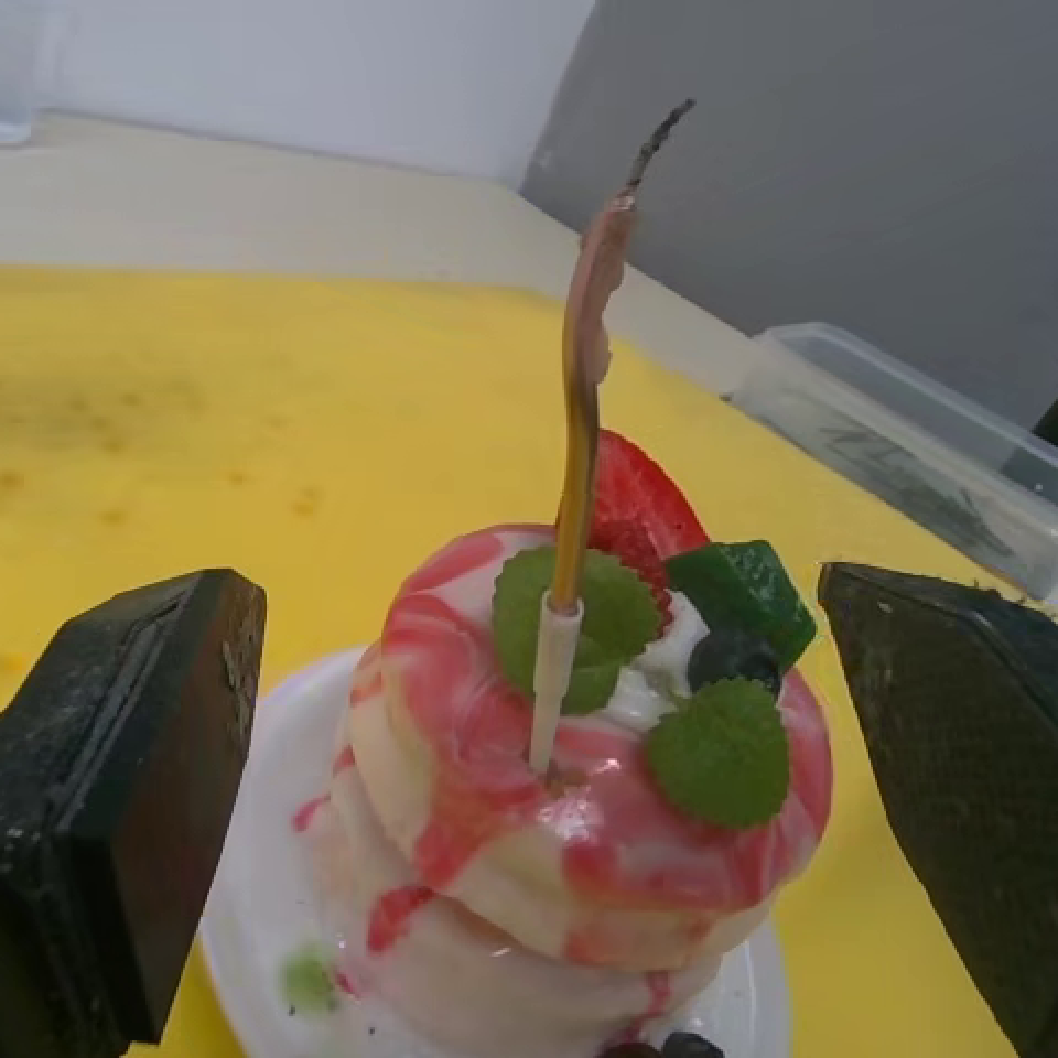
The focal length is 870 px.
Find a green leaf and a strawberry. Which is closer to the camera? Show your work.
Green leaf: at (719, 754), depth ≈ 10.8 cm
Strawberry: at (635, 490), depth ≈ 13.9 cm
Depths: 10.8 < 13.9
Closer to the camera: green leaf
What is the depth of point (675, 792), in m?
0.110
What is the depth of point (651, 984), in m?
0.128
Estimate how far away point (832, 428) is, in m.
0.493
